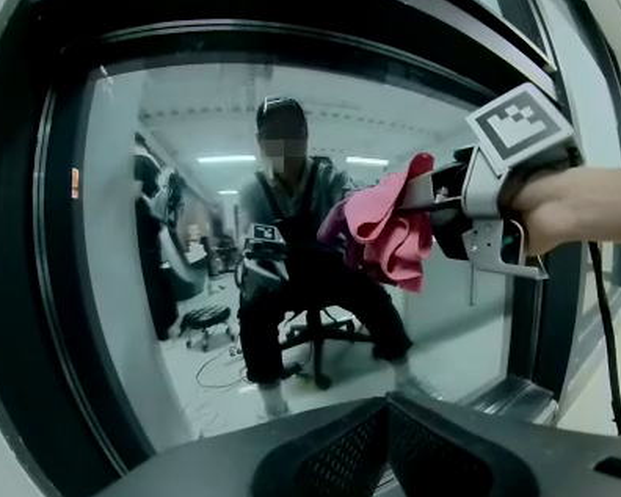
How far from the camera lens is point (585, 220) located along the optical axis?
9.6 centimetres

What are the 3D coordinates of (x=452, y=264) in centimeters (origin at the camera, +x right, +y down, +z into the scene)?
(78.2, 7.3, 115.4)

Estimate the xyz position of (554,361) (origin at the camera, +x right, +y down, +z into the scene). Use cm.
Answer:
(60.3, 28.0, 34.7)

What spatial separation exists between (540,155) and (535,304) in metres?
0.543

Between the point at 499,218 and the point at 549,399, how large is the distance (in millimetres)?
637

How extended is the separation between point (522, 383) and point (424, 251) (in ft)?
2.025

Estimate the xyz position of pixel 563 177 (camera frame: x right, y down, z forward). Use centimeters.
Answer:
(17.9, -6.2, 10.9)

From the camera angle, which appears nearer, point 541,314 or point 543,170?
point 543,170

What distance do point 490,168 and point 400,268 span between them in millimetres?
135

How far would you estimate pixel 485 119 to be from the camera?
0.481ft

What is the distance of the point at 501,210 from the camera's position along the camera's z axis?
0.464ft

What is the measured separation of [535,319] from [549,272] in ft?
0.449

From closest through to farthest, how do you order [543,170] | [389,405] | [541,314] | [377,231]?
[389,405] < [543,170] < [377,231] < [541,314]

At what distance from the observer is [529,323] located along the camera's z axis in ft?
1.402

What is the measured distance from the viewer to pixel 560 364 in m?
0.328

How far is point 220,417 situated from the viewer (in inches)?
31.26

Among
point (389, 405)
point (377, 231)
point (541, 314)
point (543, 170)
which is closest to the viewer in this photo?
point (389, 405)

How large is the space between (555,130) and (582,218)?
68 mm

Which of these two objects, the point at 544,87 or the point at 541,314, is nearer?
the point at 544,87

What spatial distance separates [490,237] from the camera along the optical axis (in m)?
0.153

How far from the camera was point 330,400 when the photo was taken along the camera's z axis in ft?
2.641

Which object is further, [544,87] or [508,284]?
[508,284]

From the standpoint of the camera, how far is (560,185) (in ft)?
0.363
